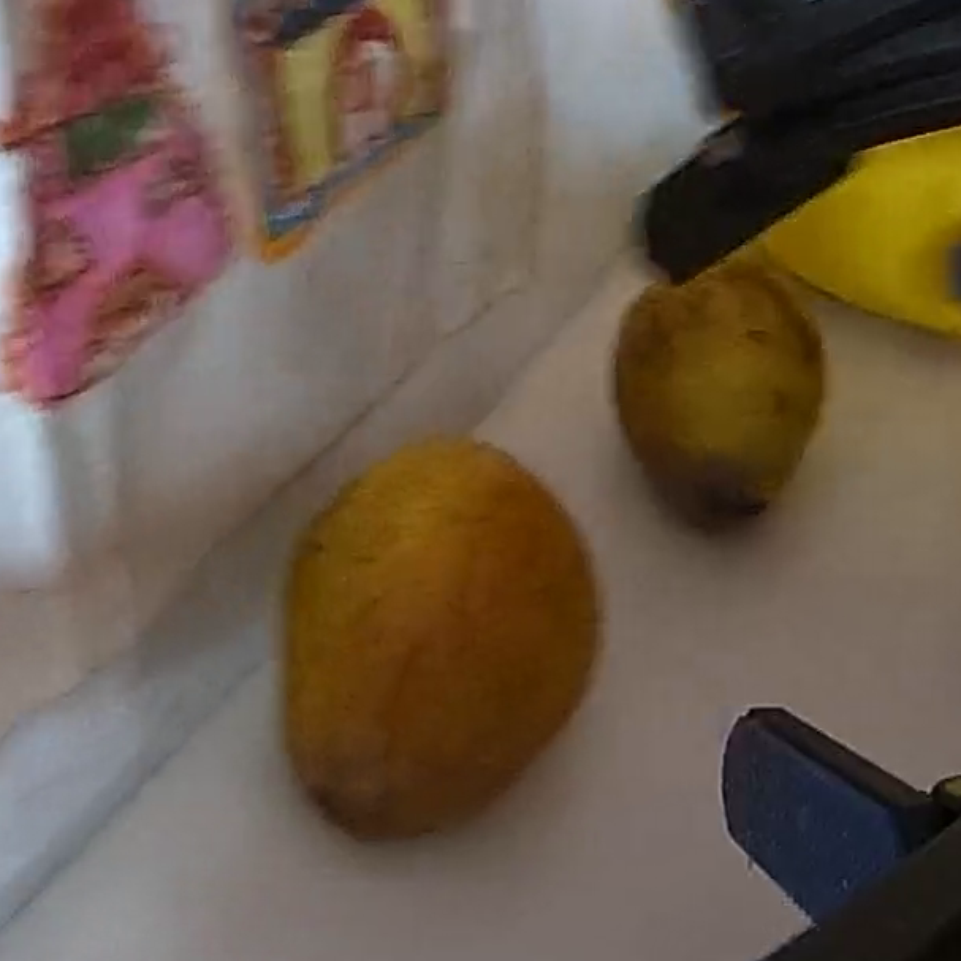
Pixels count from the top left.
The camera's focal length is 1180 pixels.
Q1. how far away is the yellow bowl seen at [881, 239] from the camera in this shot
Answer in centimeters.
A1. 30.6 centimeters

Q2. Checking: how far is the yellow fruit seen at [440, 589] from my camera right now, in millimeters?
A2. 178 millimeters

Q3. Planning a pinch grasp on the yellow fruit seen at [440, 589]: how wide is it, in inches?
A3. 2.5 inches

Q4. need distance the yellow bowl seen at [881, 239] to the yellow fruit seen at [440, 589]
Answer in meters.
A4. 0.203 meters

